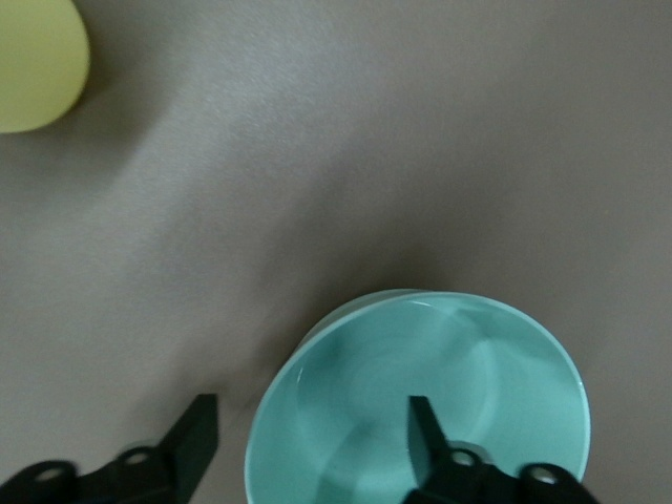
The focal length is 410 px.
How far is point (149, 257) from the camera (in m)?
0.15
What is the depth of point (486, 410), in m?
0.18
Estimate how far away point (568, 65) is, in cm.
16.1
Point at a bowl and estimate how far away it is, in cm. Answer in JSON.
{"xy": [441, 358], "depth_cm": 17.7}
